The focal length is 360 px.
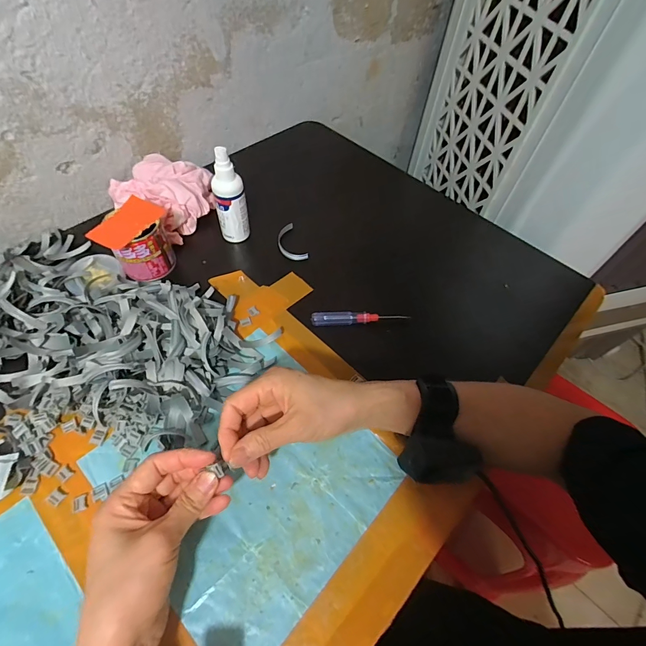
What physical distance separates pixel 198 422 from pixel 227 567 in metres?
0.129

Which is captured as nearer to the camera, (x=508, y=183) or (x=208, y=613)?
(x=208, y=613)

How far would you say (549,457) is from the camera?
0.323m

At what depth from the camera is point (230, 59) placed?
53.3cm

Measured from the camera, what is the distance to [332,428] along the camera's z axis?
294 millimetres

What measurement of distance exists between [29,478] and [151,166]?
0.416 meters

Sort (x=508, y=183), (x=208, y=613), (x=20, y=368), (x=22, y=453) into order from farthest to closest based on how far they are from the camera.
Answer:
1. (x=508, y=183)
2. (x=20, y=368)
3. (x=22, y=453)
4. (x=208, y=613)

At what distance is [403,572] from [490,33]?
2.719 ft

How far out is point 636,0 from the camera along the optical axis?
0.408 meters

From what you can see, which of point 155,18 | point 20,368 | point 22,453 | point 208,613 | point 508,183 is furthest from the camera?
point 508,183

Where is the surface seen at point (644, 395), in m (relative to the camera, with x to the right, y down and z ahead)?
(1.039, 0.236, 1.158)

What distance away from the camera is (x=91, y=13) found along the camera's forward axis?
0.393 meters

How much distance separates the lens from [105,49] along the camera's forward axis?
1.381 feet

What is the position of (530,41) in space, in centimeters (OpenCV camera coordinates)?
(32.4, -43.9, 55.9)

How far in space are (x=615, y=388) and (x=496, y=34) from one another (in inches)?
44.36

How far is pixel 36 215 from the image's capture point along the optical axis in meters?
0.475

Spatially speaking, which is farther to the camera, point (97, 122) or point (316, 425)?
point (97, 122)

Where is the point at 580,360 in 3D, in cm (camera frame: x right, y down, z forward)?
(84.5, 12.3, 117.4)

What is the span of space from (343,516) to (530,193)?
0.618 m

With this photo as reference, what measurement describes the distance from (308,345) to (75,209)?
0.387m

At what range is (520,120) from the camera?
1.983 feet

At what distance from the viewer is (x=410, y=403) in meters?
0.320

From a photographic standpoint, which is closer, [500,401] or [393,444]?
[500,401]
